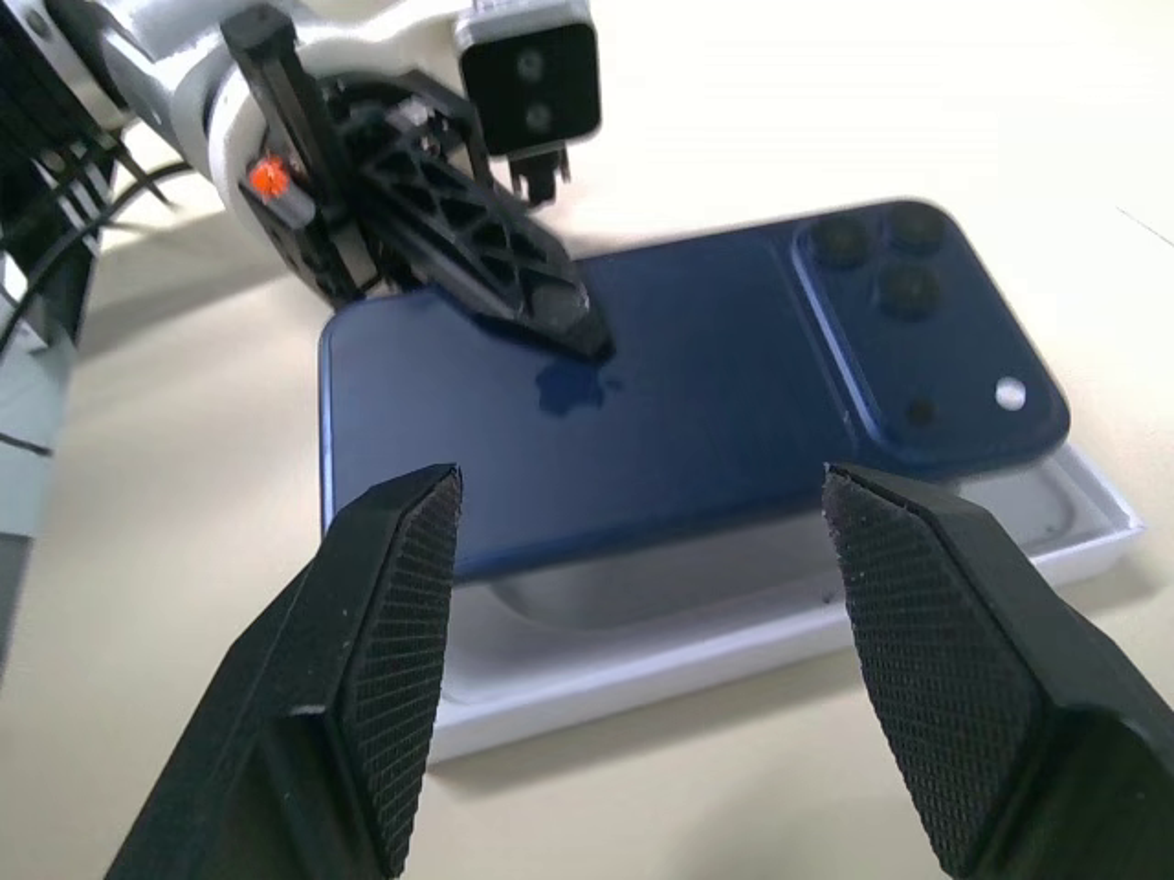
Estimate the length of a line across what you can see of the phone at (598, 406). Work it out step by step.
Real span ~ 15.8 cm
Opposite edges: (321, 460), (1016, 325)
Span in pixels = sqrt((1016 - 321)**2 + (460 - 325)**2) = 708 px
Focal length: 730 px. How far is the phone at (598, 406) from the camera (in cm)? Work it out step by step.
Depth = focal length * real span / span in pixels = 730 * 15.8 / 708 = 16.3 cm
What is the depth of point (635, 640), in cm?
16.6
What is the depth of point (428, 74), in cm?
19.9
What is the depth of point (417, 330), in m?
0.169
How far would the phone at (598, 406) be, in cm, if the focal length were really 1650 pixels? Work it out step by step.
Depth = focal length * real span / span in pixels = 1650 * 15.8 / 708 = 36.8 cm
